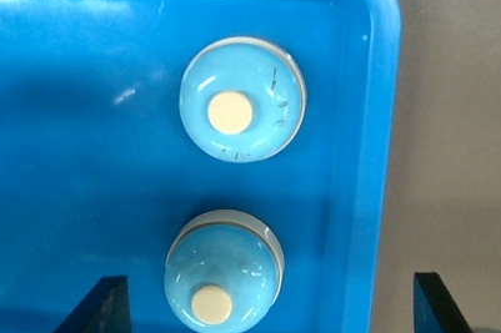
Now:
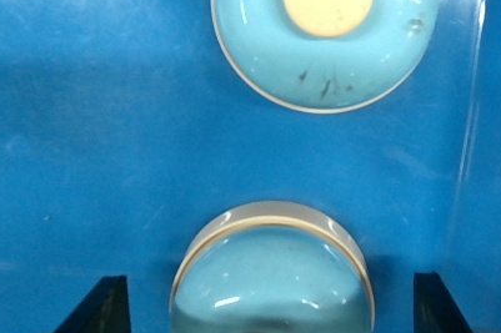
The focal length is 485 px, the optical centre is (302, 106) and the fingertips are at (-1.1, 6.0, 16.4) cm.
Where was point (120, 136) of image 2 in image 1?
[135, 174]
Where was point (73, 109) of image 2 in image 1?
[107, 159]
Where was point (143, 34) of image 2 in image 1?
[145, 116]
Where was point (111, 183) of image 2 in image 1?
[131, 201]
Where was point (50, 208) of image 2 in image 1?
[96, 216]
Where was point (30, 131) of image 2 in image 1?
[82, 173]
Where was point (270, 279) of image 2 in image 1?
[215, 253]
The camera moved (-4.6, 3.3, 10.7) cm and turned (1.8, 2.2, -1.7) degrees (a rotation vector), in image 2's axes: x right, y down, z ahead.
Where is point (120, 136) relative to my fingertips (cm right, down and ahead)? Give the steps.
Match in image 1: (135, 174)
Lens distortion: small
Without the rotation = (135, 174) rotated by (-1.8, -2.2, 1.7) degrees = (111, 185)
Disparity in y = 185 - 136 = 49 px
Pixels from centre = 185 - 106 = 79 px
Depth = (focal length * move down - pixels from centre * move ahead) / disparity = (485 * 3.3 - 79 * 10.7) / 49 = (1600.5 - 845.3) / 49 = 755.2 / 49 = 15.4 cm
Right of the camera = (x - centre x) * depth / focal length = (120 - 302) * 15.4 / 485 = -5.8 cm
Down from the camera = (y - centre y) * depth / focal length = (136 - 106) * 15.4 / 485 = 1.0 cm
From the fingertips = (right, down, depth) - fingertips = (-5.8, 1.0, 15.4) - (-1.1, 6.0, 16.4) = (-4.7, -5.0, -1.0) cm
If I closed now, would that point be between the fingertips? no
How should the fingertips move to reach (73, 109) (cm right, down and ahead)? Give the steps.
Match in image 1: (107, 159)
Lens distortion: small
Without the rotation = (107, 159) rotated by (-1.8, -2.2, 1.7) degrees = (82, 169)
Disparity in y = 169 - 109 = 60 px
Pixels from centre = 169 - 106 = 63 px
Depth = (focal length * move down - pixels from centre * move ahead) / disparity = (485 * 3.3 - 63 * 10.7) / 60 = (1600.5 - 674.1) / 60 = 926.4 / 60 = 15.4 cm
Right of the camera = (x - centre x) * depth / focal length = (73 - 302) * 15.4 / 485 = -7.3 cm
Down from the camera = (y - centre y) * depth / focal length = (109 - 106) * 15.4 / 485 = 0.1 cm
From the fingertips = (right, down, depth) - fingertips = (-7.3, 0.1, 15.4) - (-1.1, 6.0, 16.4) = (-6.2, -5.9, -1.0) cm
If I closed now, would that point be between the fingertips? no
